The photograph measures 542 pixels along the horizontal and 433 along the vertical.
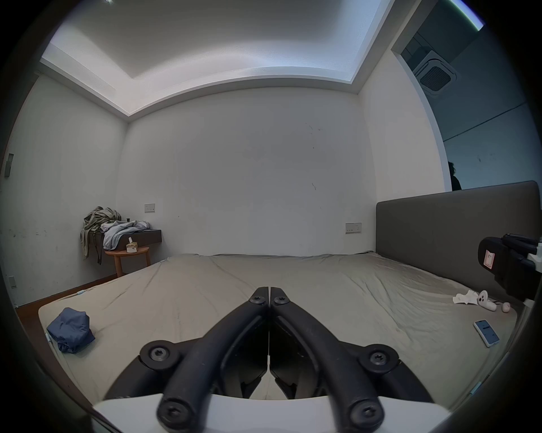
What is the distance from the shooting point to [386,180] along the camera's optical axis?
4.021 feet

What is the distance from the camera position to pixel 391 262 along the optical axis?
1020 mm

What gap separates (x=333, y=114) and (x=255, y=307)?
1.91 m

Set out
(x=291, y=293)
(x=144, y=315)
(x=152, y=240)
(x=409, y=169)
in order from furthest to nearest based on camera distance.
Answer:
(x=152, y=240) → (x=409, y=169) → (x=291, y=293) → (x=144, y=315)

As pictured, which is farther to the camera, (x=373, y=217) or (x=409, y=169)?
(x=373, y=217)

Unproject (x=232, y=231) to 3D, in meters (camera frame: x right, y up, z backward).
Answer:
(-0.364, -0.136, -1.485)

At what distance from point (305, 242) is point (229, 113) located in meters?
1.57

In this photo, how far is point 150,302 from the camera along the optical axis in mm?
521

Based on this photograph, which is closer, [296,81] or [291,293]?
[291,293]

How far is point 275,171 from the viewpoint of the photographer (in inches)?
57.47

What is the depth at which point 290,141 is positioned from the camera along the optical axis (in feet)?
4.75

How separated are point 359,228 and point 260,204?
994 mm

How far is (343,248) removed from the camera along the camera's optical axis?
1.44 m

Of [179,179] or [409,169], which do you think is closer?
[409,169]

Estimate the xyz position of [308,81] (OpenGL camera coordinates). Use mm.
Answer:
(416, 1522, -1333)

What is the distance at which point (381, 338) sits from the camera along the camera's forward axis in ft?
1.06

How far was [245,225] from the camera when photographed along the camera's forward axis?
147.9 centimetres

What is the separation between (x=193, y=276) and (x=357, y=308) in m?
0.93

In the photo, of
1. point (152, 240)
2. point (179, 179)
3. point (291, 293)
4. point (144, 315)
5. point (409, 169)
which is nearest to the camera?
point (144, 315)

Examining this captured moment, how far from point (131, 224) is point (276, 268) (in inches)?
53.27

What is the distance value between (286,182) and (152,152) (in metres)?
1.66

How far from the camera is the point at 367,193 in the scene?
141.9cm

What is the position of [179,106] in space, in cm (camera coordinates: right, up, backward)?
(-116.1, 140.5, -149.1)
